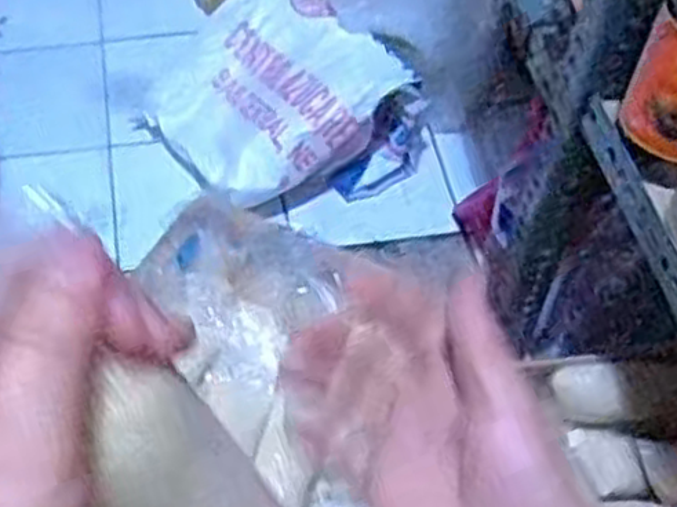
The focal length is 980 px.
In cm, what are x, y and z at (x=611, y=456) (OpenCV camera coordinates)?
(22.3, 16.7, 81.3)

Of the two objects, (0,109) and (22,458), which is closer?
(22,458)

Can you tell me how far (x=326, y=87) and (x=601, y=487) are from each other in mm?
526

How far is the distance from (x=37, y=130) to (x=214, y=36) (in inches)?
10.08

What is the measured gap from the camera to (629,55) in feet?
2.204

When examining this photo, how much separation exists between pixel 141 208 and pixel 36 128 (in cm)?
21.2

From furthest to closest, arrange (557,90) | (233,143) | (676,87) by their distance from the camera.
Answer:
1. (233,143)
2. (557,90)
3. (676,87)

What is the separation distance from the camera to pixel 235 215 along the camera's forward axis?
35.17 inches

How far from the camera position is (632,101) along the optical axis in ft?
2.192

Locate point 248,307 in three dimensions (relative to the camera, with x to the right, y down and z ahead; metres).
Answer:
(-0.079, 0.048, 0.856)

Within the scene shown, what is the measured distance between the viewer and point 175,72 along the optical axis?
1.234 m

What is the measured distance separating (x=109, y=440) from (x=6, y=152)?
104.6 cm

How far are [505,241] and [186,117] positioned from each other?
446 millimetres

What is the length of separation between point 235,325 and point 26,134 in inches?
20.98

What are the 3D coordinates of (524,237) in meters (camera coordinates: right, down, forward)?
(0.164, -0.014, 0.885)

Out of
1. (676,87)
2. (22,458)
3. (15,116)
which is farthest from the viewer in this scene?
(15,116)

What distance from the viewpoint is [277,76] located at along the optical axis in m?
1.139

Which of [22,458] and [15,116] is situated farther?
[15,116]

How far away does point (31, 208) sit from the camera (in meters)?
1.156

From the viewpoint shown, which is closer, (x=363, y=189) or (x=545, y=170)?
(x=545, y=170)

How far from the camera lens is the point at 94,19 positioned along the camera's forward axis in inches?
53.57

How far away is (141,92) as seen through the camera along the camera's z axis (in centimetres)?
124.5

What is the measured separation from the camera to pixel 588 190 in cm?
79.1
